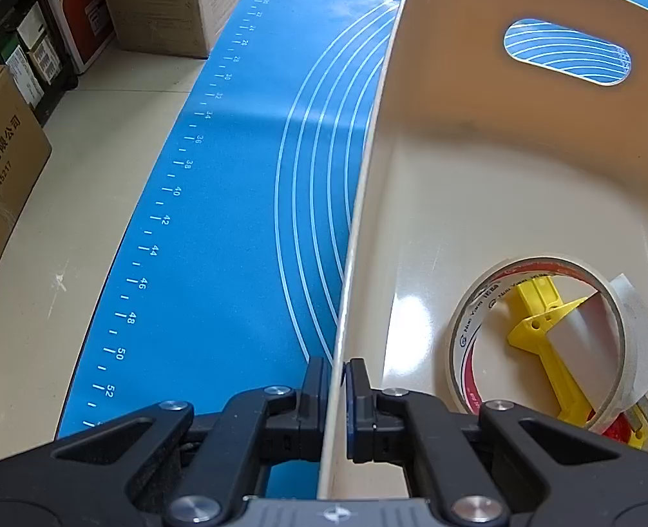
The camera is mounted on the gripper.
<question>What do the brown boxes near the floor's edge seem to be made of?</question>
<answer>Cardboard</answer>
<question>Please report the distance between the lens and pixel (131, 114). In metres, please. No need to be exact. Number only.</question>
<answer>0.90</answer>
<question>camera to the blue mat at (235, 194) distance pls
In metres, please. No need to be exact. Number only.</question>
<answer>0.27</answer>
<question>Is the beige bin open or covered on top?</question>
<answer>The bin is open, with its contents visible inside.</answer>
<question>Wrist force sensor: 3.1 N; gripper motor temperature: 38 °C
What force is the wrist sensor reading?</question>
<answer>3.1 N</answer>
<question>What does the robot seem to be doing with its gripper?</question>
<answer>It seems to be gripping the side wall of a beige bin, perhaps to move it.</answer>
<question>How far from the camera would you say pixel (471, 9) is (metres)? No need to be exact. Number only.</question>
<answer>0.22</answer>
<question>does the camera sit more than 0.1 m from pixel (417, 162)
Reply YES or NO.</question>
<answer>YES</answer>
